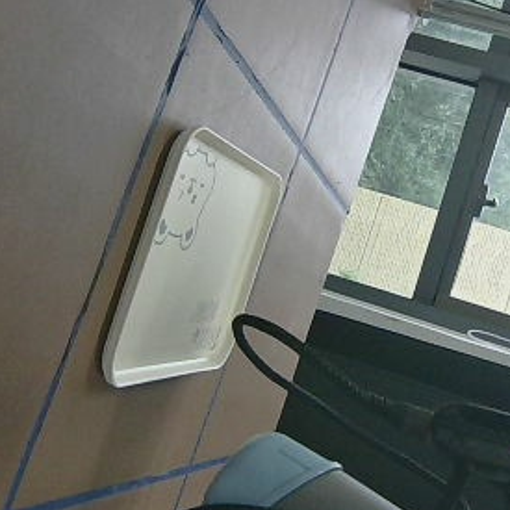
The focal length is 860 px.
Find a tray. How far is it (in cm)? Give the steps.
Pixel: (212, 214)
Opposite edges: (157, 380), (233, 147)
Size in the image = √((233 − 157)² + (380 − 147)²) = 245 px
Actual size ≈ 22.7 cm
Depth = focal length × actual size ÷ size in the image = 860 × 22.7 ÷ 245 = 79.7 cm
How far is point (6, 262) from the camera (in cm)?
51.5
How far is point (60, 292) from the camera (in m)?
0.587
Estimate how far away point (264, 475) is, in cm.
49.5
